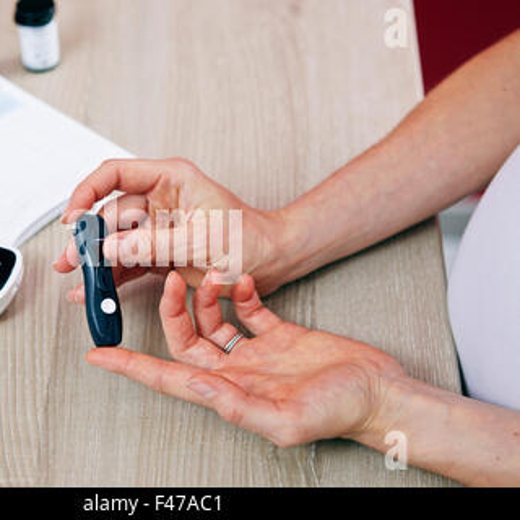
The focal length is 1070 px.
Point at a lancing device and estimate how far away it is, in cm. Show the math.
Location: (98, 281)
Opposite edges: (86, 215), (109, 345)
Span in pixels = √((109 − 86)² + (345 − 215)²) = 132 px
Real span ≈ 8.6 cm
Distance from the camera = focal length × real span / span in pixels = 1070 × 8.6 / 132 = 69.7 cm
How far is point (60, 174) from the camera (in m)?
0.813
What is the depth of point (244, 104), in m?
0.866
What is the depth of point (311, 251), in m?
0.757
